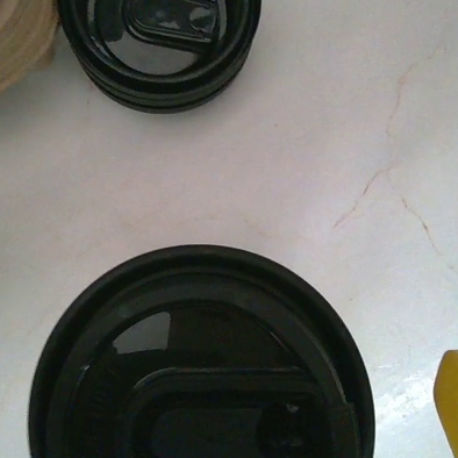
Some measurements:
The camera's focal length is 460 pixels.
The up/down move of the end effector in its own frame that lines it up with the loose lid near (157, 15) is 60 mm up.
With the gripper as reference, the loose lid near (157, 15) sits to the left.
